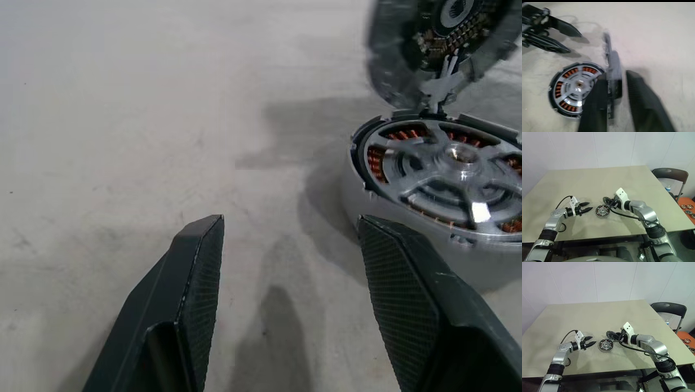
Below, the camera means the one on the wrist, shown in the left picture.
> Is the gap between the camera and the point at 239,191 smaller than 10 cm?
Nope.
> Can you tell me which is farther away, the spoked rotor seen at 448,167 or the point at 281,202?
point at 281,202
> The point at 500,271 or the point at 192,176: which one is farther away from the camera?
point at 192,176
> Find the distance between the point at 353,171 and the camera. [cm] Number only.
13.7
